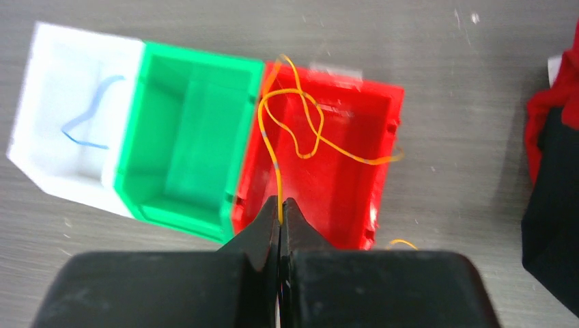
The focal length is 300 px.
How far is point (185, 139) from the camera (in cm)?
34.9
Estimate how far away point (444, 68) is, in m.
0.309
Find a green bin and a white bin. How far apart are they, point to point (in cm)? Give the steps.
Green bin: pixel (192, 114), depth ≈ 34.9 cm
White bin: pixel (83, 61), depth ≈ 34.1 cm
Difference in the image plane ≈ 13.9 cm
Depth difference = 34.9 − 34.1 = 0.8 cm
Distance = √(difference in the image plane² + depth difference²) = √(13.9² + 0.8²) = 13.9 cm
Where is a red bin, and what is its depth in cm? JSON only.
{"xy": [334, 184], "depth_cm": 32.2}
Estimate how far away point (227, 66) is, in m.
0.264
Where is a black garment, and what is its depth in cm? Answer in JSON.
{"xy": [549, 225], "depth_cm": 23.7}
